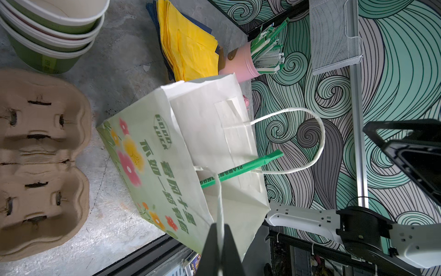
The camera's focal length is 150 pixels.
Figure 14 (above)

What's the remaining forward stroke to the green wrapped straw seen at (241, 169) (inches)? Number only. 5.1
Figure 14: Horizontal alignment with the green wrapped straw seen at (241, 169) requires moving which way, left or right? right
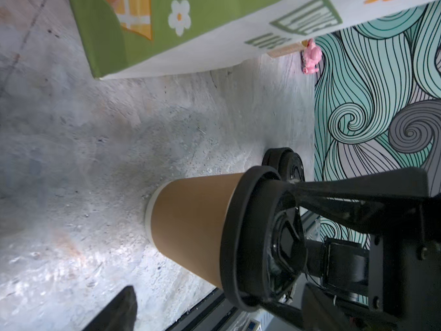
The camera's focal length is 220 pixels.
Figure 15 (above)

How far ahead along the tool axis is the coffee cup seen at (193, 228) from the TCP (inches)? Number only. 1.9
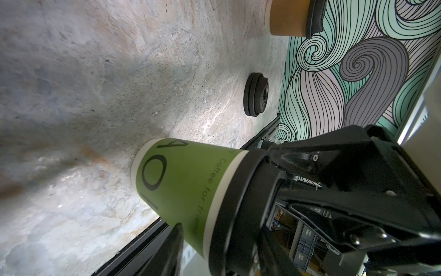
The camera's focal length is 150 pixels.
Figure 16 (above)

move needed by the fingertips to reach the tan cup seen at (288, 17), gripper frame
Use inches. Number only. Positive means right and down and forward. [5.8, -6.1, 12.4]
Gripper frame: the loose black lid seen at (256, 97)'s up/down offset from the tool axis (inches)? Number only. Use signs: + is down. -0.7
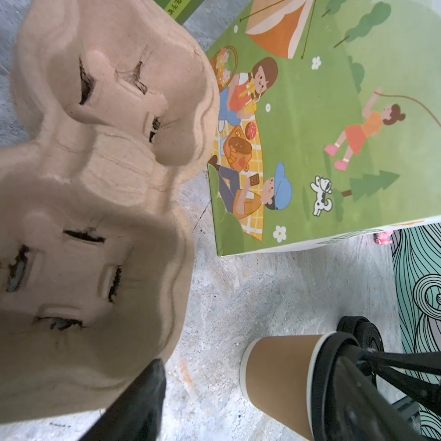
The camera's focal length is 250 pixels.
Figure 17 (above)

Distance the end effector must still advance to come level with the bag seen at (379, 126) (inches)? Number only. 4.1
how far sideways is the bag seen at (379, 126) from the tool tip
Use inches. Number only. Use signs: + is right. 3.3
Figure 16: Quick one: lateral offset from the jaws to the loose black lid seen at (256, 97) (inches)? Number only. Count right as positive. 3.4
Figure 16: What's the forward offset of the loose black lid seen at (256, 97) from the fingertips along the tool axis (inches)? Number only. 10.6
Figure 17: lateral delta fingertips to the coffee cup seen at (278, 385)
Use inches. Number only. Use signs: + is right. 1.0
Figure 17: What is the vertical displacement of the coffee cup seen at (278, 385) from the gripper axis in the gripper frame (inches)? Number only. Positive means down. 4.7
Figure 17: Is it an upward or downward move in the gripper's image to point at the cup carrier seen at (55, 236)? up
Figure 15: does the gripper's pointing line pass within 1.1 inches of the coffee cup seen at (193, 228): yes
